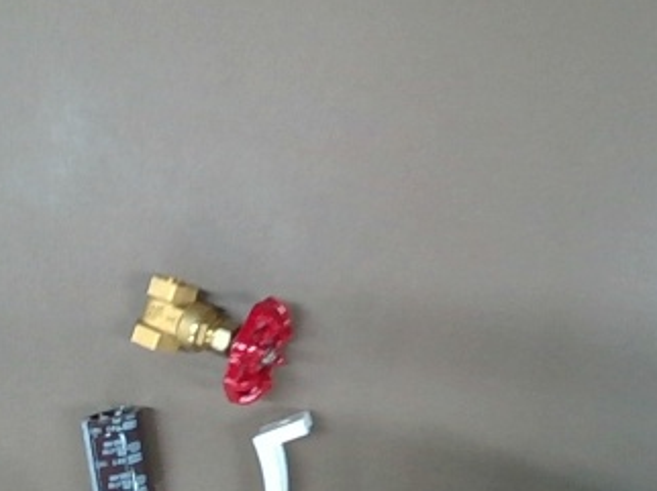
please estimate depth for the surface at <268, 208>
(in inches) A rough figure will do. 16
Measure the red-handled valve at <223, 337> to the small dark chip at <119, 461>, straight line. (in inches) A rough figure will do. 3
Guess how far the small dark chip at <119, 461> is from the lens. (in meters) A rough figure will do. 0.37
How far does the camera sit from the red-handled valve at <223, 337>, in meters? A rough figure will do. 0.37
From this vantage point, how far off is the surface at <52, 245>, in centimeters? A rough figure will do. 40
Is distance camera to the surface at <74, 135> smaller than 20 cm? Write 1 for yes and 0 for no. 0
